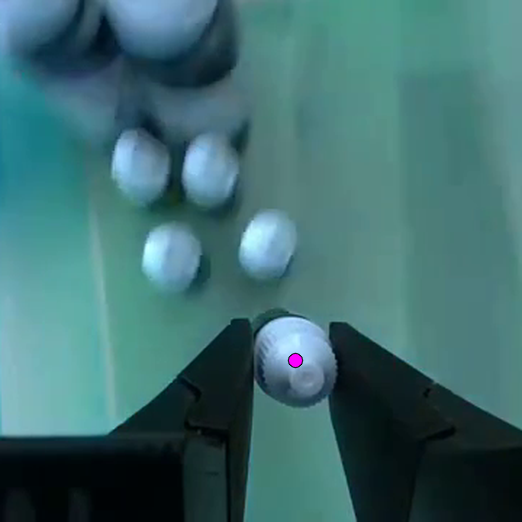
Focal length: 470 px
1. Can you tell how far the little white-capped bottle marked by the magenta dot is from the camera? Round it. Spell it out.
four inches
